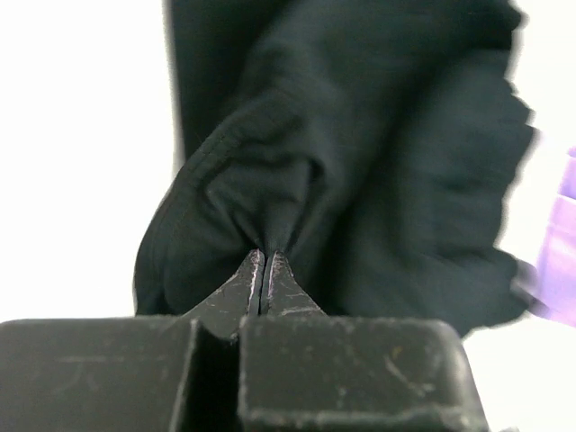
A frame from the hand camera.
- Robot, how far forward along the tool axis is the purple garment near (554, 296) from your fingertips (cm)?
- 12.0 centimetres
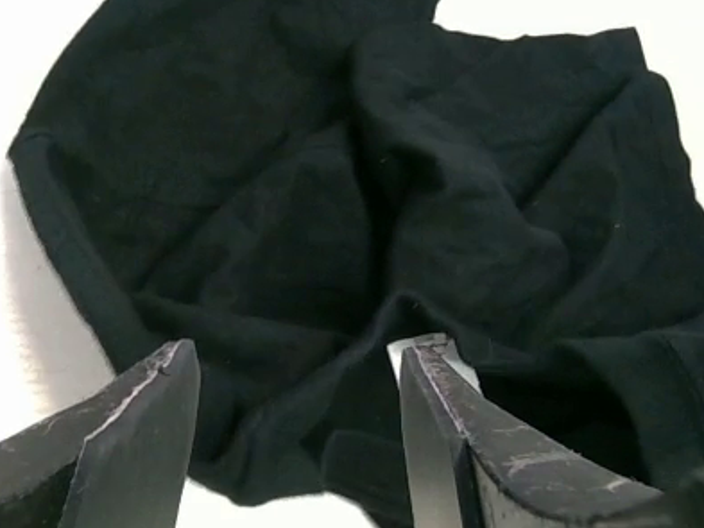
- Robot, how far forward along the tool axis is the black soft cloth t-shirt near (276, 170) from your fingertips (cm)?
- 13.5 centimetres
